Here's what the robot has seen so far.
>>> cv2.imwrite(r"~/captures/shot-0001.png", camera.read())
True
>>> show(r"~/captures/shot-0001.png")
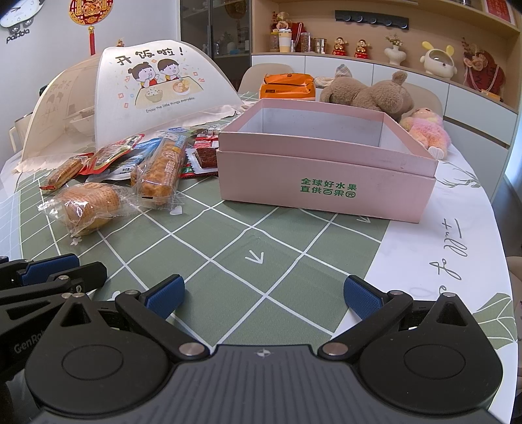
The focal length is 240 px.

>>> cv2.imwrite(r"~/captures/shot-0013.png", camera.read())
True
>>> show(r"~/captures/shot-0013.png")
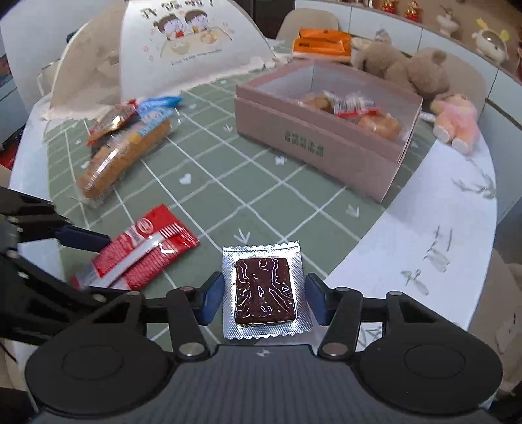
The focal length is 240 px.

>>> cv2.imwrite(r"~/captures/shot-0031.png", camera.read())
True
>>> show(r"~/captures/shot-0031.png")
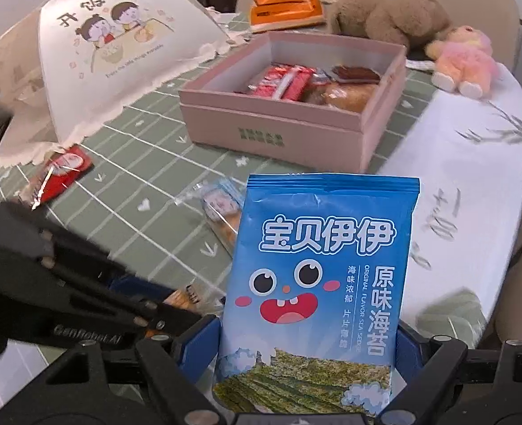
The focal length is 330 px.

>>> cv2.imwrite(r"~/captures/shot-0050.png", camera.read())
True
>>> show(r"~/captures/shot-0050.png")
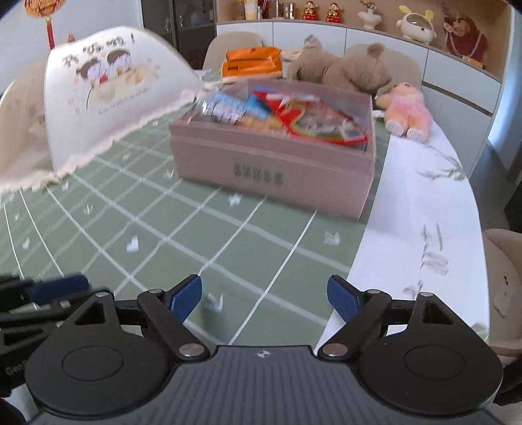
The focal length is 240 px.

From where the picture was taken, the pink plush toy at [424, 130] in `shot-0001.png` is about 36.5 centimeters away.
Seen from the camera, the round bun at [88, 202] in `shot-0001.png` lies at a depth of 17.9 centimeters.
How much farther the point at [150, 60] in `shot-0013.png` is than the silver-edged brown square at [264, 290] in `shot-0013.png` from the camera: 22.7 centimeters.
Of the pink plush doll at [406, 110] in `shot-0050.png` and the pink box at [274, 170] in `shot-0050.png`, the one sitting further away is the pink plush doll.
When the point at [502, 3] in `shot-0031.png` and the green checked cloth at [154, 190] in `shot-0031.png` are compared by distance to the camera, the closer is the green checked cloth at [154, 190] in `shot-0031.png`.
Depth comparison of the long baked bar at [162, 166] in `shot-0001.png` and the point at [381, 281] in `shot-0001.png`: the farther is the long baked bar at [162, 166] in `shot-0001.png`.
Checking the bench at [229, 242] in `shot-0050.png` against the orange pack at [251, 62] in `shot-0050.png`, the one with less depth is the bench.
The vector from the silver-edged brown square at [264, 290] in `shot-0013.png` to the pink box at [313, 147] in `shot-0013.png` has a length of 16.8 centimeters.
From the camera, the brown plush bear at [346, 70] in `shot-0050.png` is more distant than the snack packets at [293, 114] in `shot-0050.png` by 15.2 centimeters.
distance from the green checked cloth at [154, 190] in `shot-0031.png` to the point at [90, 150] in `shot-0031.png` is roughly 17.4 centimeters
